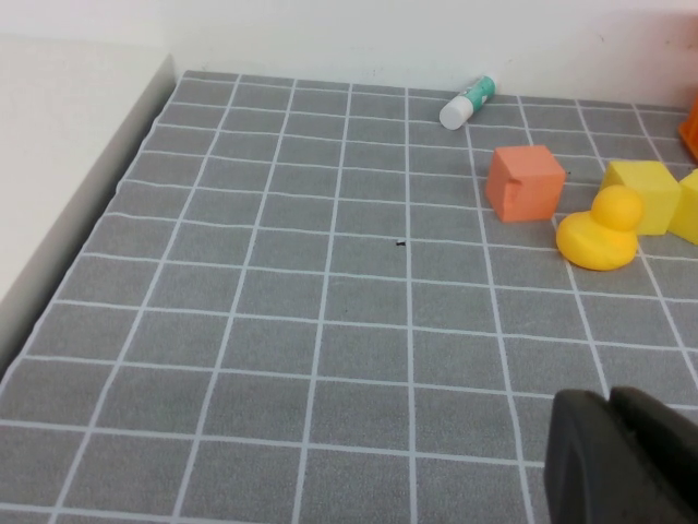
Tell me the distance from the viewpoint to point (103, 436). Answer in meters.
0.307

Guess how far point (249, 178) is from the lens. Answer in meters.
0.477

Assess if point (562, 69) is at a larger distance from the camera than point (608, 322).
yep

